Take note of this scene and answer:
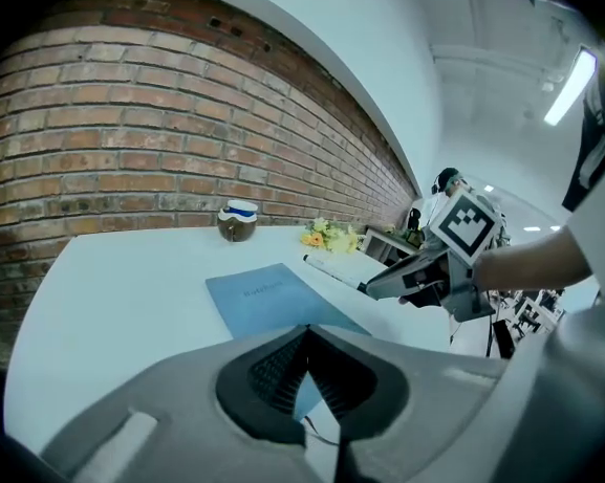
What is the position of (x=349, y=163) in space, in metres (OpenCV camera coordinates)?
(0.282, -0.473, 0.885)

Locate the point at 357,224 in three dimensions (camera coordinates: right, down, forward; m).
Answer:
(0.456, -0.144, 1.280)

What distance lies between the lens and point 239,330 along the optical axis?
16.3 centimetres

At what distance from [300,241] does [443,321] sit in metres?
0.458

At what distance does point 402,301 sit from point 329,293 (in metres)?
0.130

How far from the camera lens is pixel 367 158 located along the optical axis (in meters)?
0.986

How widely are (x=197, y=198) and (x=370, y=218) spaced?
1396 millimetres

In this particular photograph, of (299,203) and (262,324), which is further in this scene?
(299,203)

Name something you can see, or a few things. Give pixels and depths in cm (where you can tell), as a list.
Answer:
- blue notebook (262, 295): 22.5 cm
- wall (134, 108)

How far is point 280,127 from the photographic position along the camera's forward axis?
20.76 inches

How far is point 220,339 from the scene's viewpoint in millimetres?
149

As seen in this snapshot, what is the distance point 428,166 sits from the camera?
182.0 centimetres

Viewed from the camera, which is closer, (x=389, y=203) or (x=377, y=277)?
(x=377, y=277)

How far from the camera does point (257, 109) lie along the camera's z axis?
44.3cm

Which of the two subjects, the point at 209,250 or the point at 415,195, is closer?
the point at 209,250

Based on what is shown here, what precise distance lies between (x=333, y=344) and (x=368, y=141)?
118.8 centimetres

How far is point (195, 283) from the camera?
21.4 cm

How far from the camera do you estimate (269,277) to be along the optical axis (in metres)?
0.271
